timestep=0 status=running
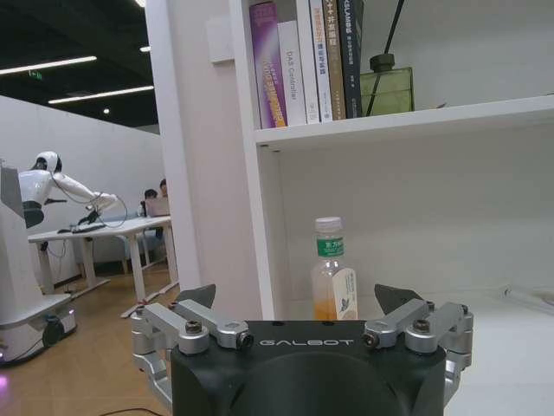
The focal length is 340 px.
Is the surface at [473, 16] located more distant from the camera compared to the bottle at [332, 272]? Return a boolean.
True
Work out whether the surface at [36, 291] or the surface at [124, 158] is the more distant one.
surface at [124, 158]
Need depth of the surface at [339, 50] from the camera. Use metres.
0.517
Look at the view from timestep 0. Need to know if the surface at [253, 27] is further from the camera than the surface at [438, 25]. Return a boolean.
False
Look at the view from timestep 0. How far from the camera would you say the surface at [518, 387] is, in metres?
0.388
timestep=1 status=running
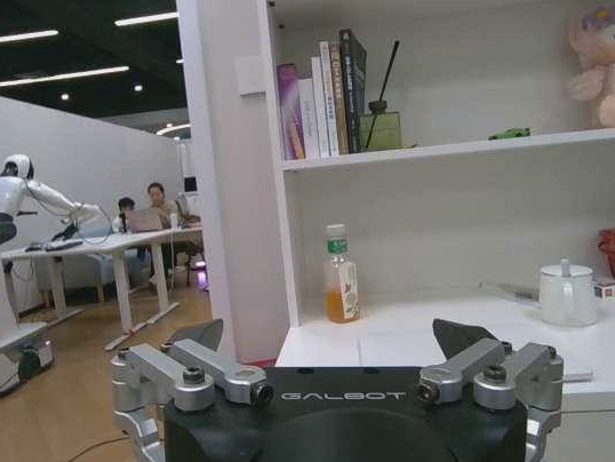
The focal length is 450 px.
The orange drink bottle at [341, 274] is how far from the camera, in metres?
0.926
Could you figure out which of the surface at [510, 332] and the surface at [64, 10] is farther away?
surface at [64, 10]
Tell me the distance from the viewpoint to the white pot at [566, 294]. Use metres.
0.789
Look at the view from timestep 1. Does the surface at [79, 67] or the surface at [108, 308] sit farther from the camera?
surface at [79, 67]
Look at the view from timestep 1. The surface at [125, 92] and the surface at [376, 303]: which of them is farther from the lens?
surface at [125, 92]
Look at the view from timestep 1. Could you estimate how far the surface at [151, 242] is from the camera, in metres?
3.828
